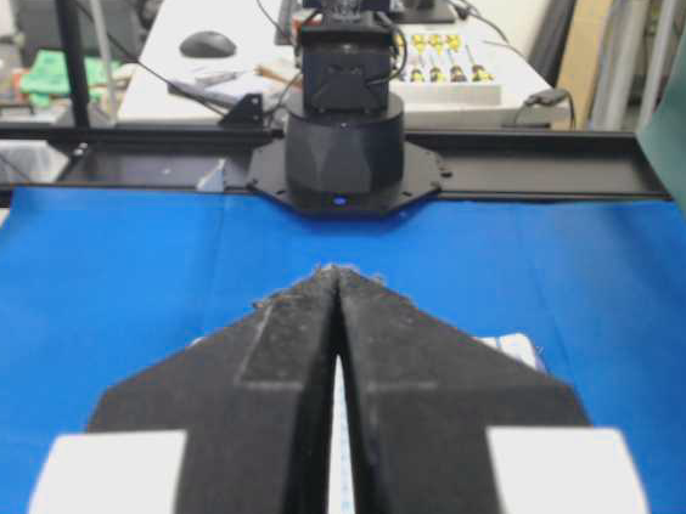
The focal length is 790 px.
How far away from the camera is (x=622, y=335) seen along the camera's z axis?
0.633 metres

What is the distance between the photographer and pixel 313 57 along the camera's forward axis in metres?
0.743

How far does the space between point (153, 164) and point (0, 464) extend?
1.502 feet

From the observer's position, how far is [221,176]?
2.776 feet

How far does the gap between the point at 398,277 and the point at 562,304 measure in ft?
0.461

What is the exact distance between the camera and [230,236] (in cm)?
74.7

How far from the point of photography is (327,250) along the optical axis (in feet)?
2.395

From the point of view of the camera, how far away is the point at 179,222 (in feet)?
2.506

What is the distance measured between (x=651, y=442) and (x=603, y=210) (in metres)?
0.349

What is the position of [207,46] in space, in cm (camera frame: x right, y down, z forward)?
(-21.4, -33.2, 124.6)

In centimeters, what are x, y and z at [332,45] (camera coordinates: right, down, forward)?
(-1.0, -19.8, 74.2)

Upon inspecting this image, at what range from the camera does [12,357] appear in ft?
1.905

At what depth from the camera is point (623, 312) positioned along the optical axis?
66.2cm

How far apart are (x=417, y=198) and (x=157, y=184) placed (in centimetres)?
27.6

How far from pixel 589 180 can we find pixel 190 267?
46.5cm

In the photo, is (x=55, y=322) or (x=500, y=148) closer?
(x=55, y=322)

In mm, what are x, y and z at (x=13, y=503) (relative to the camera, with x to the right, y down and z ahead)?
(-195, 146, 465)

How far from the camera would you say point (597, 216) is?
0.814 m

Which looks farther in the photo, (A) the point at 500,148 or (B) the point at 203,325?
(A) the point at 500,148

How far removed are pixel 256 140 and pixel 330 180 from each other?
177 mm
